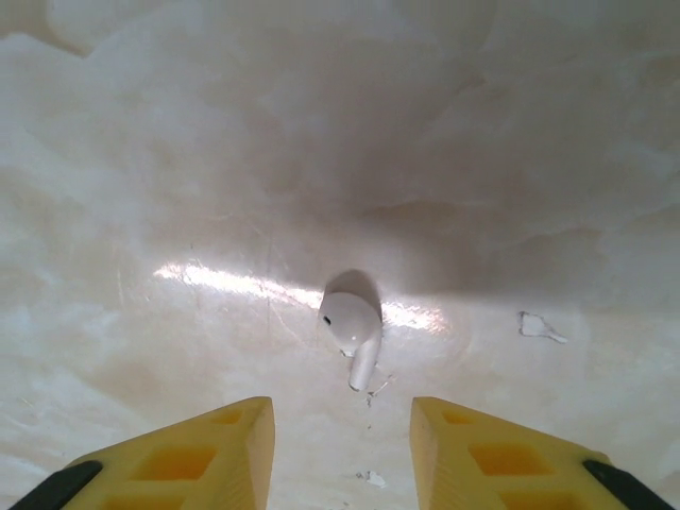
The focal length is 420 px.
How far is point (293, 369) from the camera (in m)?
0.131
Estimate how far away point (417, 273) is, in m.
0.114
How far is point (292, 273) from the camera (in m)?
0.118
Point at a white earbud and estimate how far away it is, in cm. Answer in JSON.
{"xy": [347, 318], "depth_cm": 11.8}
